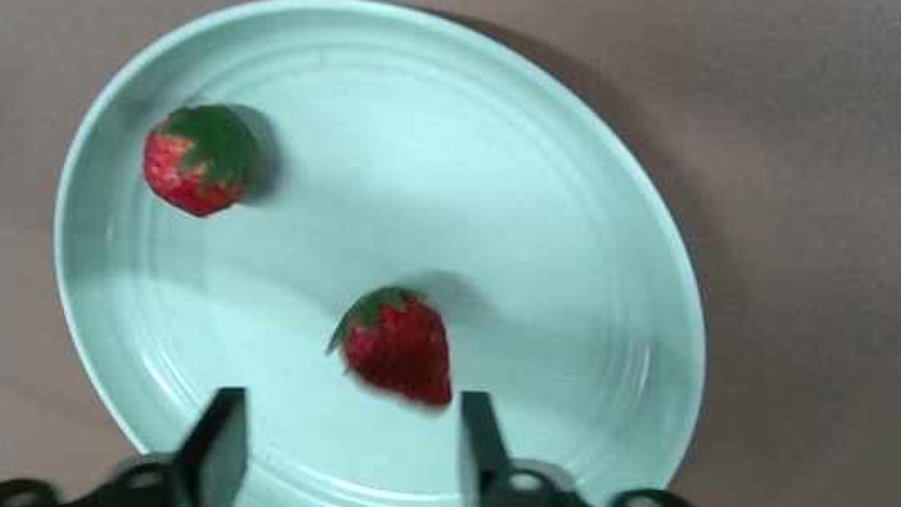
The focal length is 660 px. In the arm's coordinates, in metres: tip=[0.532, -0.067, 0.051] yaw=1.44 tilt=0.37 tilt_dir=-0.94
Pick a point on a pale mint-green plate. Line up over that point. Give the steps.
Pale mint-green plate: pixel (430, 160)
Going straight down, the gripper lands at: (383, 383)
Offset right in the picture: about 0.009 m
Offset up in the picture: about 0.061 m
Picture right, in the arm's axes = (cos(yaw), sin(yaw)) = (cos(1.44), sin(1.44)) = (0.130, 0.991)
Picture up, in the arm's axes = (-sin(yaw), cos(yaw)) = (-0.991, 0.130)
Move = offset right * picture right + offset up * picture up = 0.009 * (0.130, 0.991) + 0.061 * (-0.991, 0.130) = (-0.059, 0.017) m
Target = tip + move = (0.532, -0.067) + (-0.059, 0.017) = (0.473, -0.050) m
Length of the move = sqrt((-0.059)^2 + 0.017^2) = 0.061 m
Already lined up (within 0.02 m)? 0.061 >= 0.02, so no
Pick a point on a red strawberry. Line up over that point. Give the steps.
Red strawberry: pixel (202, 150)
Going straight down, the gripper lands at: (383, 383)
Offset right in the picture: about -0.050 m
Offset up in the picture: about 0.067 m
Picture right, in the arm's axes = (cos(yaw), sin(yaw)) = (cos(1.44), sin(1.44)) = (0.130, 0.991)
Picture up, in the arm's axes = (-sin(yaw), cos(yaw)) = (-0.991, 0.130)
Move = offset right * picture right + offset up * picture up = -0.050 * (0.130, 0.991) + 0.067 * (-0.991, 0.130) = (-0.073, -0.041) m
Target = tip + move = (0.532, -0.067) + (-0.073, -0.041) = (0.459, -0.108) m
Length of the move = sqrt((-0.073)^2 + (-0.041)^2) = 0.084 m
Already lined up (within 0.02 m)? 0.084 >= 0.02, so no
